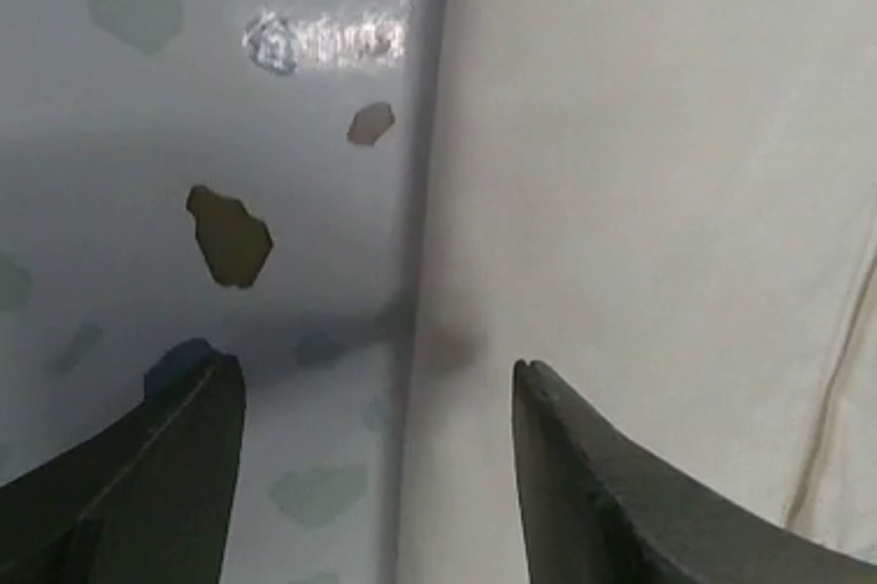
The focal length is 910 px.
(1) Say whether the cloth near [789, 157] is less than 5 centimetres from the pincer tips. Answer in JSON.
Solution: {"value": false}
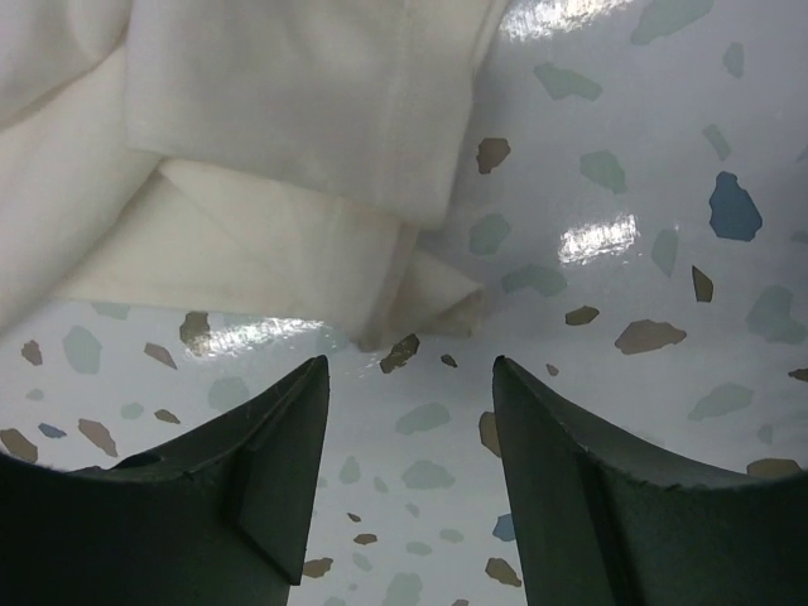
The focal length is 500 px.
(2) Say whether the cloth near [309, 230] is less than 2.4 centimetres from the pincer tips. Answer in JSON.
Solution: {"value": false}
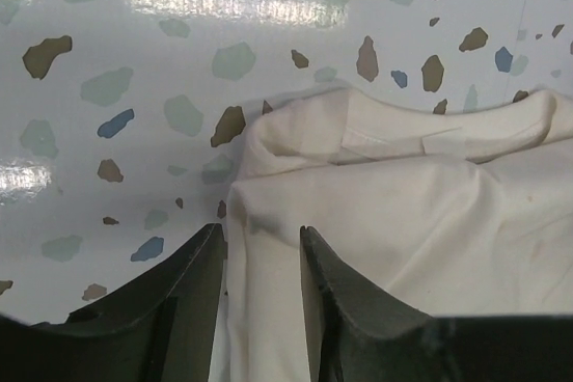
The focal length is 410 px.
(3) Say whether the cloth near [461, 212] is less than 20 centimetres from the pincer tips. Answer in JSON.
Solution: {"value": true}
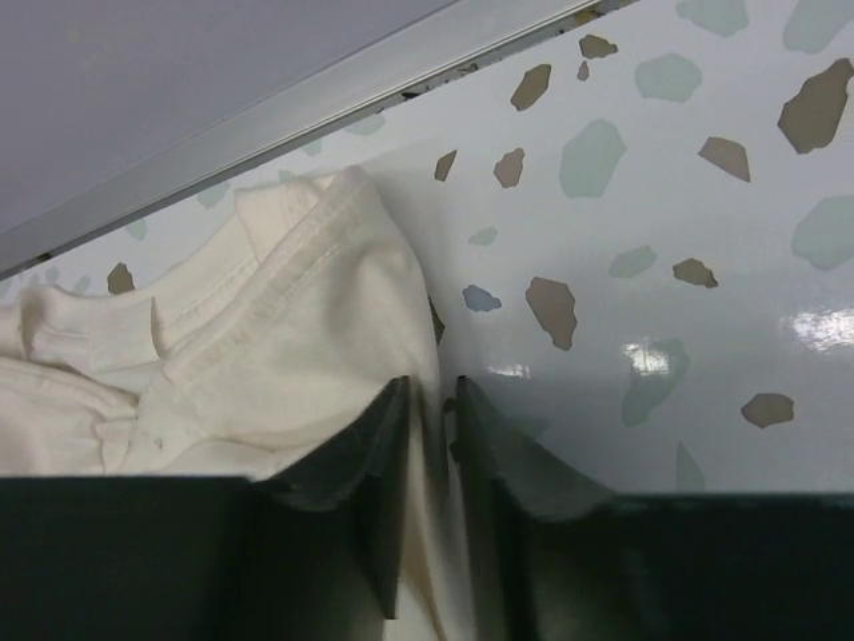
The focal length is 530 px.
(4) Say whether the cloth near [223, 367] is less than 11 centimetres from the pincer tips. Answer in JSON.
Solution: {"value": true}
